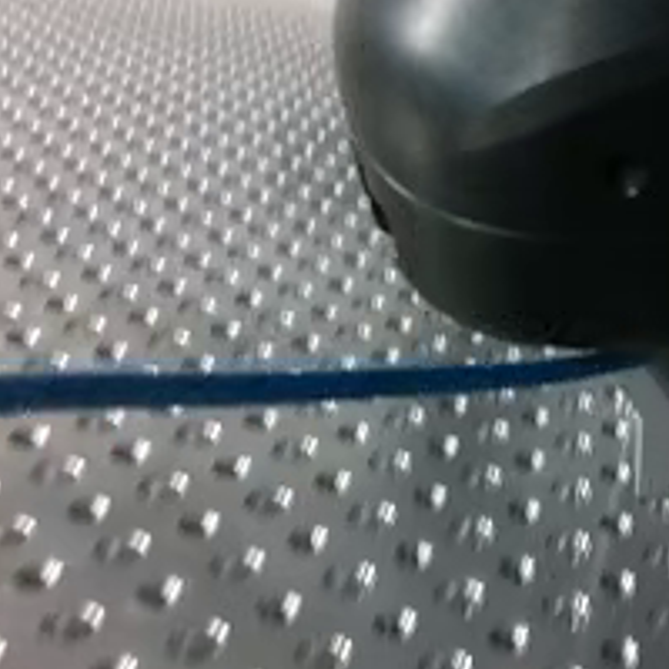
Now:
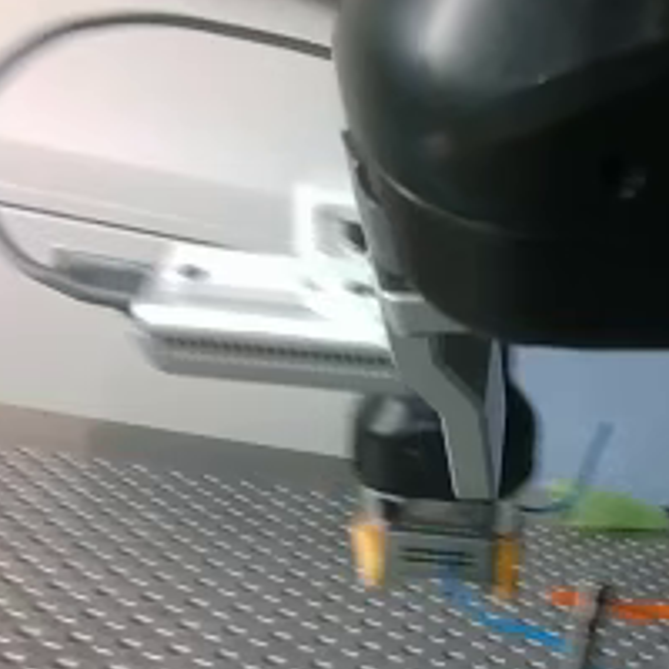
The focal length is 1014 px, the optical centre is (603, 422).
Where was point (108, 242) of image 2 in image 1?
out of view
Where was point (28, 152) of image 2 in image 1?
out of view
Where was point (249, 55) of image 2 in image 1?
out of view
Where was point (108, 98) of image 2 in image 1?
out of view
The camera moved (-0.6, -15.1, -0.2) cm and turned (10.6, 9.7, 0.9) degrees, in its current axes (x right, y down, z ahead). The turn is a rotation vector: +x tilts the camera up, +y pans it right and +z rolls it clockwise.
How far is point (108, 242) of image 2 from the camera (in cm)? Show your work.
Same point in image 1: out of view, so can't triangulate
Depth ≈ 105.5 cm
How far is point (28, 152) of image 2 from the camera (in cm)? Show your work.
Same point in image 1: out of view, so can't triangulate
Depth ≈ 105.5 cm
